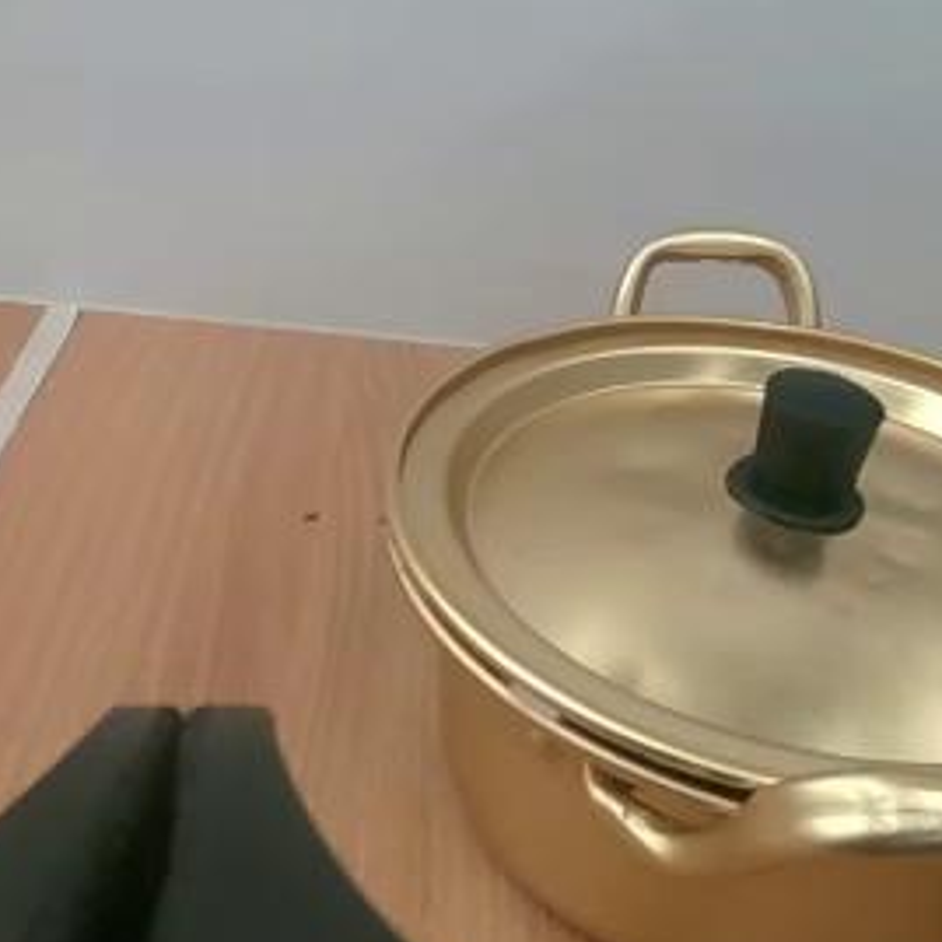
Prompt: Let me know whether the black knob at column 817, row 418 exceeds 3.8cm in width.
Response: Nope

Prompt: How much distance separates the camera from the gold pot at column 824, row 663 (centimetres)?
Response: 24.1cm

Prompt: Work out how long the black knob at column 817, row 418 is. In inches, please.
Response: 1.2in

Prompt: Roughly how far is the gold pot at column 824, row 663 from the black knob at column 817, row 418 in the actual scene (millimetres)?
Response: 48mm

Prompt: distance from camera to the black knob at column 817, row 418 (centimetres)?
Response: 26.1cm

